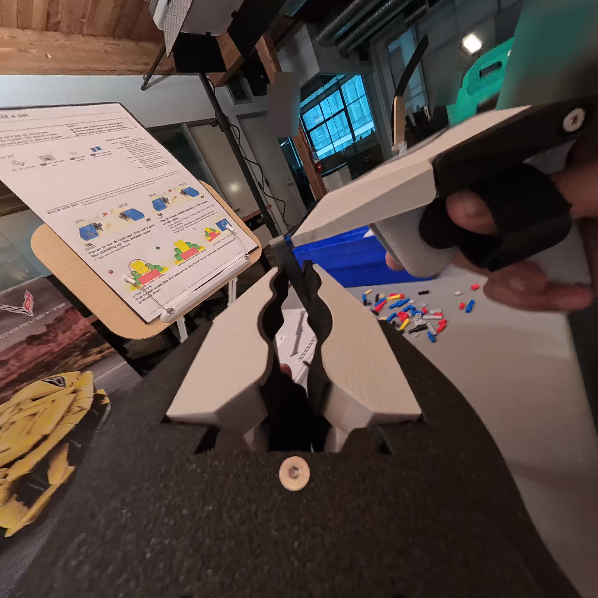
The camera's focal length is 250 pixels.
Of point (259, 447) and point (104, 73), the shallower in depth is point (259, 447).
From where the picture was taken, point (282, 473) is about 5 cm away.
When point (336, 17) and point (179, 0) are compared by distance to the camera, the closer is point (179, 0).
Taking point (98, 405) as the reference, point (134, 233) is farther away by 10 cm.
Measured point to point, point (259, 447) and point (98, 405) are 38 cm apart.
